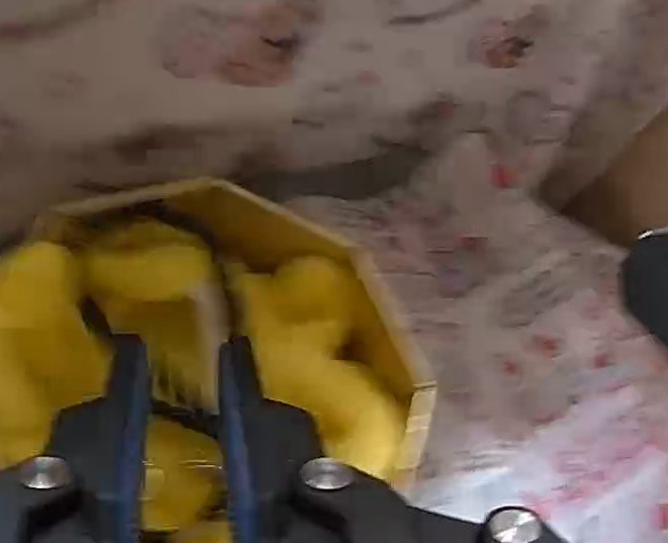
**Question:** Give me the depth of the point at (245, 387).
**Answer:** I'd estimate 10.4 cm.

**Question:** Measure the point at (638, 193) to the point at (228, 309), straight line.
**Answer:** I'd say 28.9 cm.

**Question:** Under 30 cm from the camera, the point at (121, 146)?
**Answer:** Yes.

